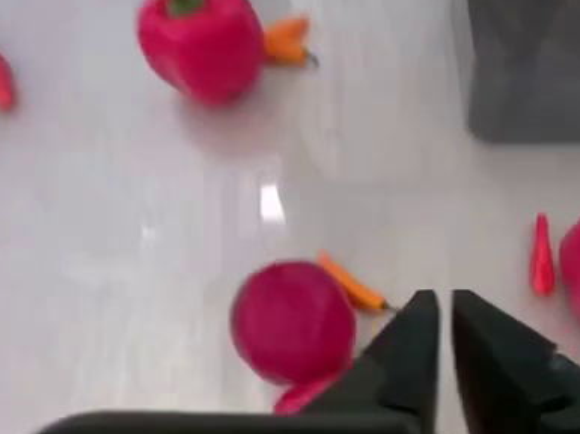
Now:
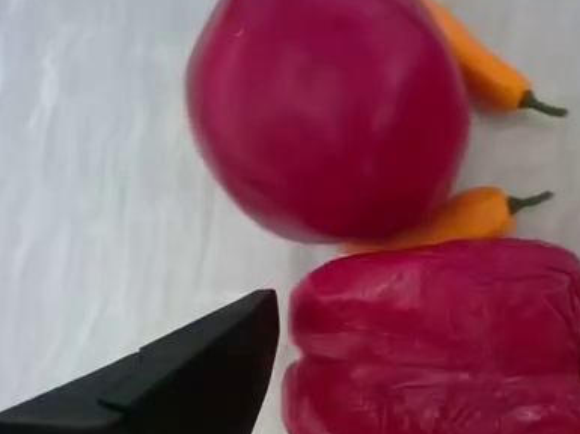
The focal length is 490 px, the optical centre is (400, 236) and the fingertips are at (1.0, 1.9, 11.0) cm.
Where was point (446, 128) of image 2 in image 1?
[343, 327]
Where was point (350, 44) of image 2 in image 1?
[301, 298]
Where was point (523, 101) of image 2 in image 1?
[382, 306]
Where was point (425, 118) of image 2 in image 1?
[334, 325]
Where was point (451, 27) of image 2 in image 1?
[344, 278]
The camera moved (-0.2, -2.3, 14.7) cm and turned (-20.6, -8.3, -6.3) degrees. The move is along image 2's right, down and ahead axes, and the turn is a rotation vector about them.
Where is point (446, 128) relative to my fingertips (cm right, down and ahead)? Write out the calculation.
Match in image 1: (343, 327)
Lens distortion: small
Corrected for the turn = (343, 327) rotated by (20.6, 8.3, 6.3) degrees = (415, 146)
Disparity in x = 415 - 446 = -31 px
Pixels from centre = 415 - 400 = 15 px
Depth = (focal length * move right - pixels from centre * move ahead) / disparity = (490 * (-0.2) - 15 * 14.7) / (-31) = (-98 - 220.5) / (-31) = -318.5 / (-31) = 10.3 cm
Right of the camera = (x - centre x) * depth / focal length = (446 - 400) * 10.3 / 490 = 1.0 cm
Down from the camera = (y - centre y) * depth / focal length = (128 - 236) * 10.3 / 490 = -2.3 cm
Offset = (right, down, depth) - fingertips = (1.0, -2.3, 10.3) - (1.0, 1.9, 11.0) = (0.0, -4.2, -0.7) cm
Between the fingers? no
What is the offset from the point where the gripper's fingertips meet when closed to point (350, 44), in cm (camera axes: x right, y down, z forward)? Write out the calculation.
Match in image 1: (301, 298)
Lens distortion: small
Corrected for the turn = (301, 298) rotated by (20.6, 8.3, 6.3) degrees = (376, 112)
Disparity in y = 112 - 44 = 68 px
Pixels from centre = 112 - 236 = -124 px
Depth = (focal length * move down - pixels from centre * move ahead) / disparity = (490 * (-2.3) - (-124) * 14.7) / 68 = (-1127 - (-1822.8)) / 68 = 695.8 / 68 = 10.2 cm
Right of the camera = (x - centre x) * depth / focal length = (350 - 400) * 10.2 / 490 = -1.0 cm
Down from the camera = (y - centre y) * depth / focal length = (44 - 236) * 10.2 / 490 = -4.0 cm
Offset = (right, down, depth) - fingertips = (-1.0, -4.0, 10.2) - (1.0, 1.9, 11.0) = (-2.0, -5.9, -0.8) cm
Between the fingers? no
